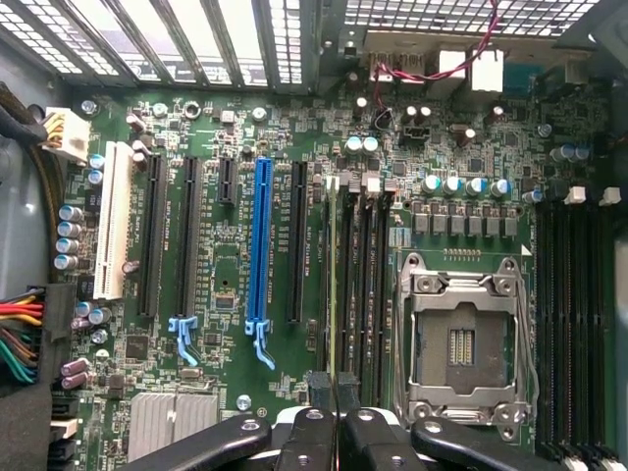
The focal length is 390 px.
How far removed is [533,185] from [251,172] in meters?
0.168

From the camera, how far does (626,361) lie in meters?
0.217

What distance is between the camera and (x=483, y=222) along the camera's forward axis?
224 mm

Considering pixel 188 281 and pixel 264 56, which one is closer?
pixel 264 56

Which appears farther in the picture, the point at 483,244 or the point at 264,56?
the point at 483,244

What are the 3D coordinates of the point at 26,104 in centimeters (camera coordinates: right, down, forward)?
(-15.1, -7.1, 20.1)

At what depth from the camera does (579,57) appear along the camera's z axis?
0.210 m

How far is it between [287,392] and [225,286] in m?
0.070

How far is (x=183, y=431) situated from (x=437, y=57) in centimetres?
24.5

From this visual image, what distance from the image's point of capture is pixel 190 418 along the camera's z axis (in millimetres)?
207

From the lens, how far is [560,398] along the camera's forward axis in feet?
0.707

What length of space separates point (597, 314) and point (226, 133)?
24.0cm

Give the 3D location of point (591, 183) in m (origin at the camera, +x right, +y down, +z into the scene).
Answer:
(0.167, -0.034, 0.229)

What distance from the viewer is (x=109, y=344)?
0.217 metres

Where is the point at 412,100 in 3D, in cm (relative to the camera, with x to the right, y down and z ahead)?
(5.9, -8.3, 23.0)

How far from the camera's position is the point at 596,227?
224 mm

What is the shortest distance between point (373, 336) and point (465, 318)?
0.054 metres

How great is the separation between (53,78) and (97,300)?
0.129 m

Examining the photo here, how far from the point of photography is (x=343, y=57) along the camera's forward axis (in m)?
0.213

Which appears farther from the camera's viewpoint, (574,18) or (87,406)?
(87,406)

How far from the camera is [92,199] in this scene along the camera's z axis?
22.0 centimetres
